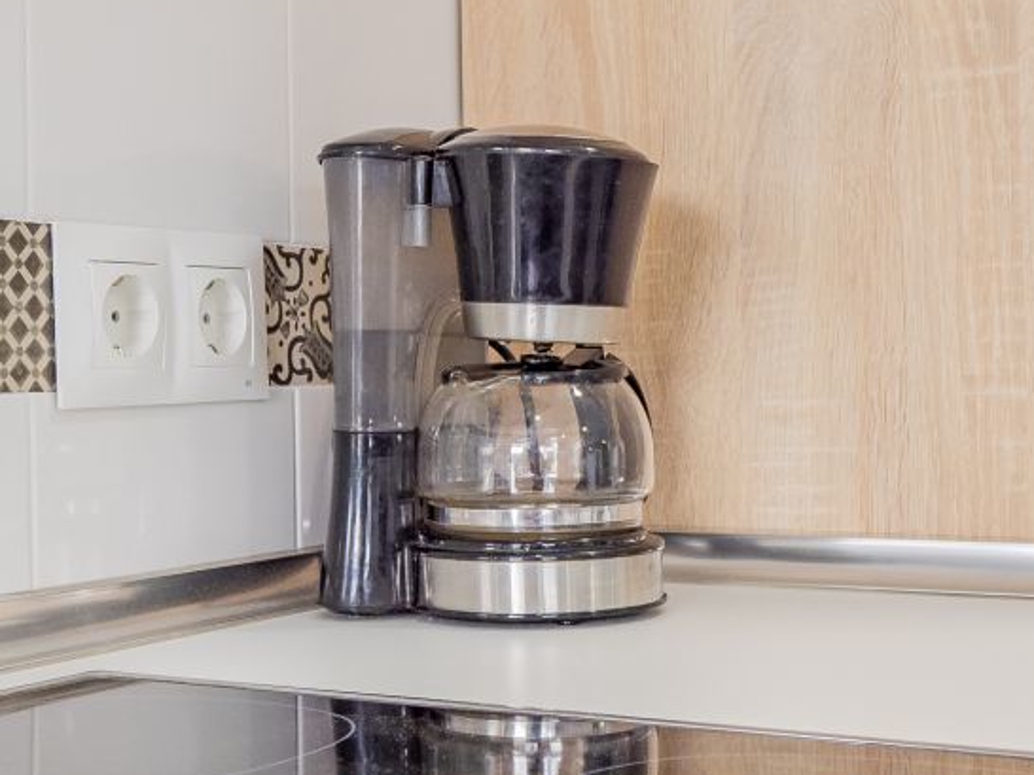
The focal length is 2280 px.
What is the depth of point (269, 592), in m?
1.512
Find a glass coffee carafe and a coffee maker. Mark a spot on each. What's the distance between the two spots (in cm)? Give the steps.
Glass coffee carafe: at (534, 450), depth ≈ 139.5 cm
Coffee maker: at (489, 376), depth ≈ 141.7 cm
Offset in the image plane ≈ 5.4 cm
Depth offset = 141.7 - 139.5 = 2.2 cm
Distance = sqrt(offset in the image plane^2 + depth offset^2) = sqrt(5.4^2 + 2.2^2) = 5.8 cm
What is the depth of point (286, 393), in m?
1.516
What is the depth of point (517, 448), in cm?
139.6
